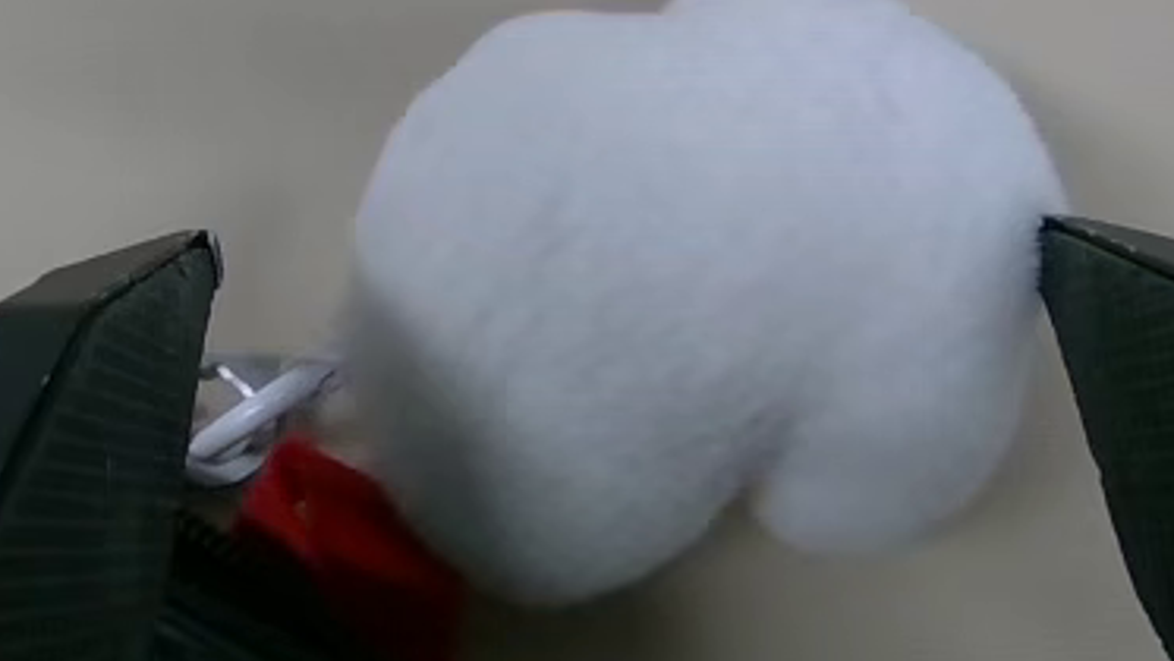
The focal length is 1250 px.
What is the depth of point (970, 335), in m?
0.097
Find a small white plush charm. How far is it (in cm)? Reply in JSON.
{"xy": [712, 262], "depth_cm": 9.2}
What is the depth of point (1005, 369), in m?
0.100
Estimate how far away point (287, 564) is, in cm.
10.4
